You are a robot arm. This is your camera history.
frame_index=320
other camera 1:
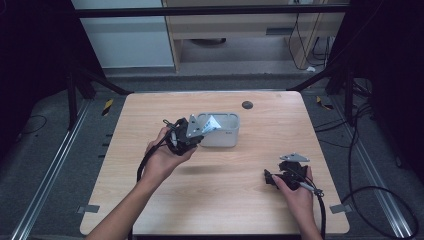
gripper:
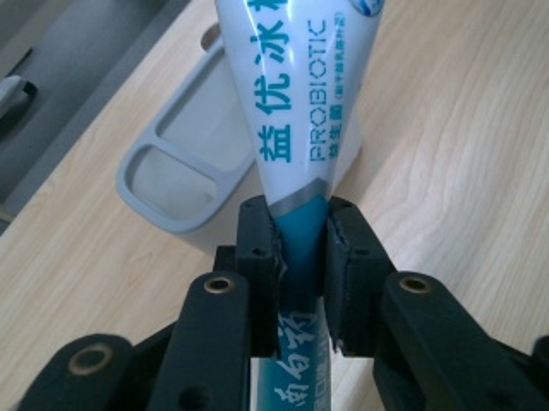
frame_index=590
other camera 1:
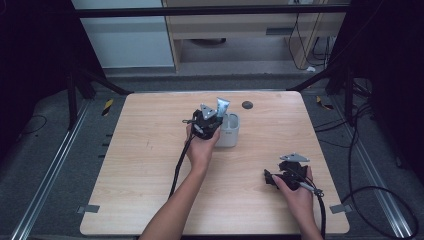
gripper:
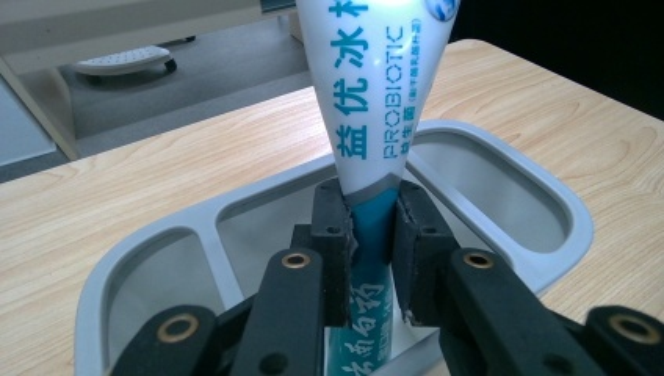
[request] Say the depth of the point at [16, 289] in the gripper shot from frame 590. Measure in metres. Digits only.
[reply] 0.216
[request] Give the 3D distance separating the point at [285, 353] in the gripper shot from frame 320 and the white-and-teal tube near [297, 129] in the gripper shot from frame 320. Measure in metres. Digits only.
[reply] 0.058
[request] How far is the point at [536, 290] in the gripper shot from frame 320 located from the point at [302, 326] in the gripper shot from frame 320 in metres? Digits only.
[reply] 0.189
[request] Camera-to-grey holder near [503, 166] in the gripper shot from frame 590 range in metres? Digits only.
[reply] 0.132
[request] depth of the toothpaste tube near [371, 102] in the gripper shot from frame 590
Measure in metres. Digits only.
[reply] 0.077
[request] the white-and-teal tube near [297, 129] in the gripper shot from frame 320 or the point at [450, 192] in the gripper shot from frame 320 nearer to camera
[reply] white-and-teal tube near [297, 129] in the gripper shot from frame 320
